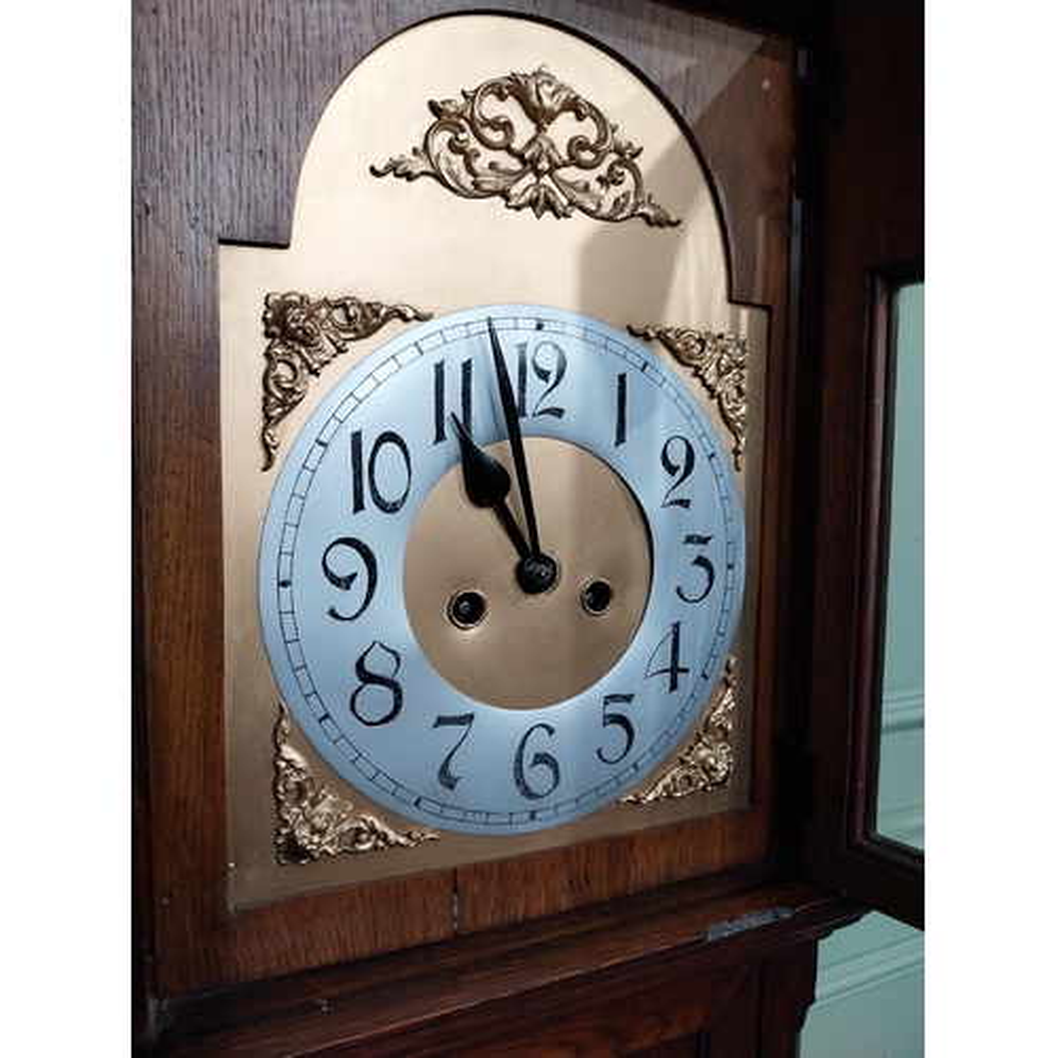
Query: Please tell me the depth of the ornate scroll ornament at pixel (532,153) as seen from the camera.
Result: 72.8 cm.
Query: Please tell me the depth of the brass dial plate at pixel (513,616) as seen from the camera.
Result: 73.9 cm.
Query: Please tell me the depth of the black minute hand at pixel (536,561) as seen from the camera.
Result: 73.3 cm.
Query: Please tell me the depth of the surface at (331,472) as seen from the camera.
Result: 69.4 cm.
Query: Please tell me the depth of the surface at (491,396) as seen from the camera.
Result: 72.4 cm.
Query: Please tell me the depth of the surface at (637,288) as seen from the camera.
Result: 76.0 cm.
